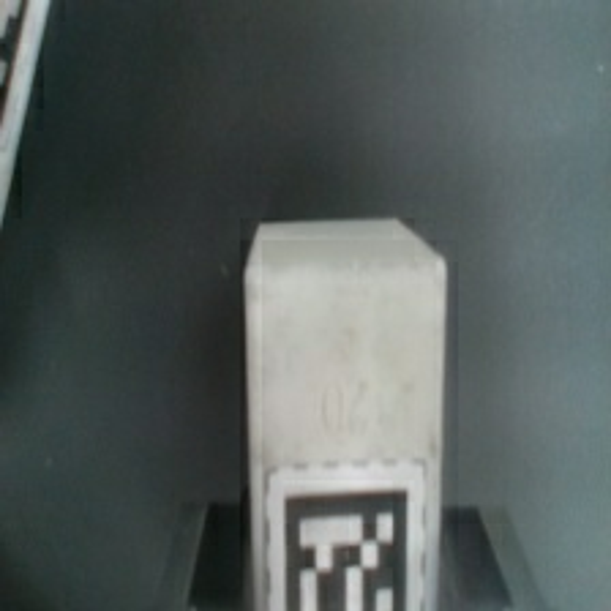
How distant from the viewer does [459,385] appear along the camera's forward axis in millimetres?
101

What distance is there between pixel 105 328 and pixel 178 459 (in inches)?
0.91

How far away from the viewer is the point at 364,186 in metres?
0.095

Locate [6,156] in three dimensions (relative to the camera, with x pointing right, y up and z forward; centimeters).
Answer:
(-6.0, 1.6, 8.6)

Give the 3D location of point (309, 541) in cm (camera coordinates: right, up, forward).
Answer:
(0.0, -2.0, 6.3)

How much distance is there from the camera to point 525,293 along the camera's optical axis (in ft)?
0.326

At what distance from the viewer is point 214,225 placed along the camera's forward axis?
94mm

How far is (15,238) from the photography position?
3.62 inches

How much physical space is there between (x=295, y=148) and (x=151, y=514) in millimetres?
58

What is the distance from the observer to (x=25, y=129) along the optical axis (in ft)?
0.293

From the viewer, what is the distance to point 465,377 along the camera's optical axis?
0.101 metres

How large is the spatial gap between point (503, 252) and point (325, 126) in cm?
4.3

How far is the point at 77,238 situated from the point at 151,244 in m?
0.015

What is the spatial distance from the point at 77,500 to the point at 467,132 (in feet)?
0.327

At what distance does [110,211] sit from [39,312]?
2.0 cm

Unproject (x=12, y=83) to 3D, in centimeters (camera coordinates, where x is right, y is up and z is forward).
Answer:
(-5.8, 2.4, 8.4)

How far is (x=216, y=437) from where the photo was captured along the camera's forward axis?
0.327 ft

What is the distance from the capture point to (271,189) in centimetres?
9.3
